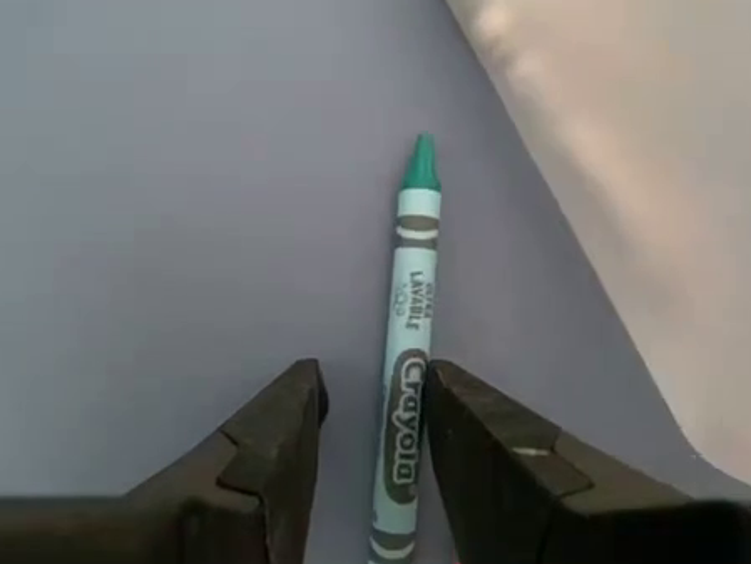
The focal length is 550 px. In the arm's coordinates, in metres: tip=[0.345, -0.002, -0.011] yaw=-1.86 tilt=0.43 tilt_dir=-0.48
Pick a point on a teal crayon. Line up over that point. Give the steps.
Teal crayon: at (393, 529)
Going straight down, the gripper lands at: (373, 391)
Gap right in the image ≈ 0.002 m
Gap up in the image ≈ -0.025 m
Image right, in the arm's axes = (cos(yaw), sin(yaw)) = (cos(-1.86), sin(-1.86)) = (-0.285, -0.958)
Image up, in the arm's axes = (-sin(yaw), cos(yaw)) = (0.958, -0.285)
Move = gap right · image right + gap up · image up = 0.002 · (-0.285, -0.958) + (-0.025) · (0.958, -0.285) = (-0.025, 0.005) m
Goal = tip + move = (0.345, -0.002) + (-0.025, 0.005) = (0.320, 0.003) m
Length of the move = √((-0.025)² + 0.005²) = 0.025 m
Lined up to begin with (within 0.02 m)? 0.025 ≥ 0.02, so no
